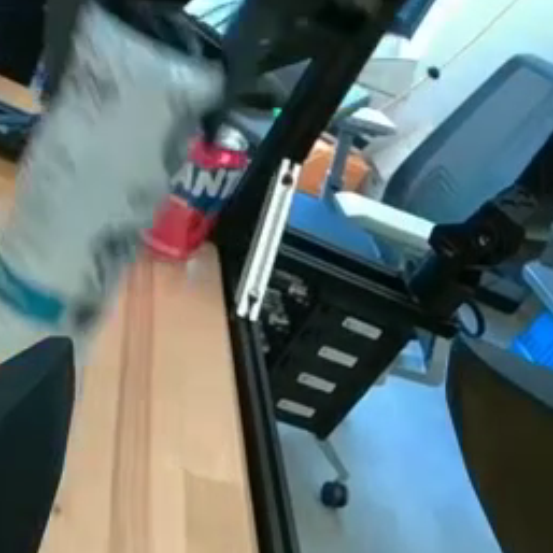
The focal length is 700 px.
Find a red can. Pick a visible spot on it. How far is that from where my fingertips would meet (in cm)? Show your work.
Where the fingertips would meet: at (258, 365), depth ≈ 11.0 cm
Red can: at (209, 175), depth ≈ 57.2 cm
Ahead = object depth - fingertip depth = 57.2 - 11.0 = 46.2 cm
Right of the fingertips ≈ 0.3 cm
Down from the fingertips ≈ -7.5 cm
Total distance = sqrt(ahead^2 + right^2 + down^2) = sqrt(46.2^2 + 0.3^2 + (-7.5)^2) = 46.8 cm
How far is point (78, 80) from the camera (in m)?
0.238
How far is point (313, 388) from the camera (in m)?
0.777
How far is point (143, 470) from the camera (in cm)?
41.6
